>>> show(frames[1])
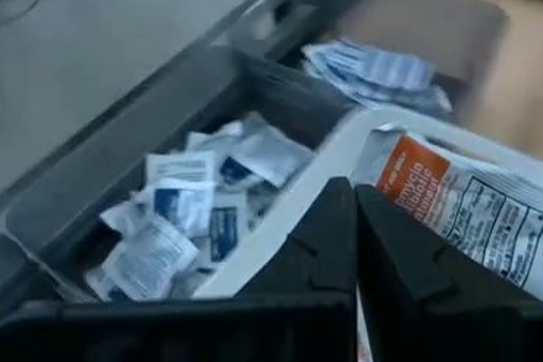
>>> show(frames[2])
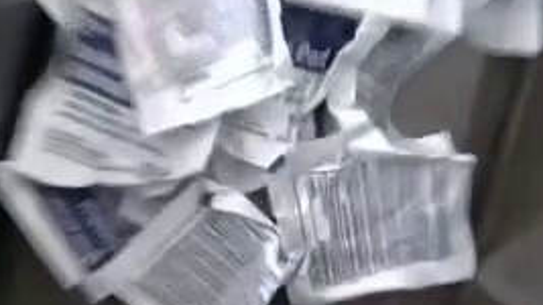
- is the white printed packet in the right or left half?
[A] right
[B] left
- A
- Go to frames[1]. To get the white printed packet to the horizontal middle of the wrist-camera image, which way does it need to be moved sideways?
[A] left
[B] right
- B
